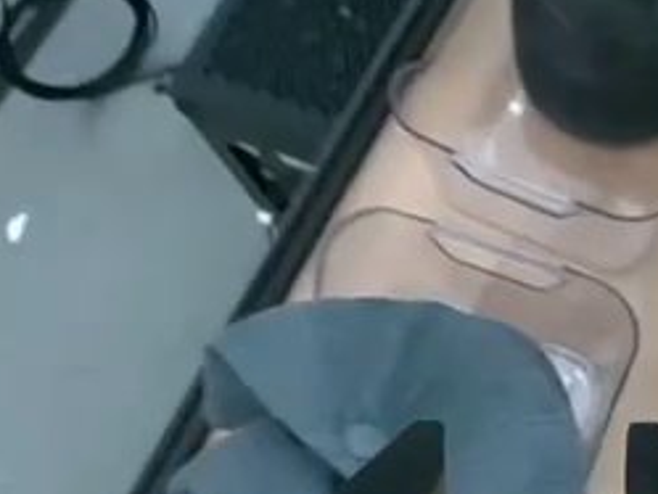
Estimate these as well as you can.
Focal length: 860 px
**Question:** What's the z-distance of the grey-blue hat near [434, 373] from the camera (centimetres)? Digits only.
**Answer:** 36.6

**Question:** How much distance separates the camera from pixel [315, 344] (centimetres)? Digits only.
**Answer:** 35.2

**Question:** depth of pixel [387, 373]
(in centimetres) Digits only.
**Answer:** 35.3

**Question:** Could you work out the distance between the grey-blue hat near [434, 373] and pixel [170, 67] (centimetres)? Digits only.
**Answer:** 152.1

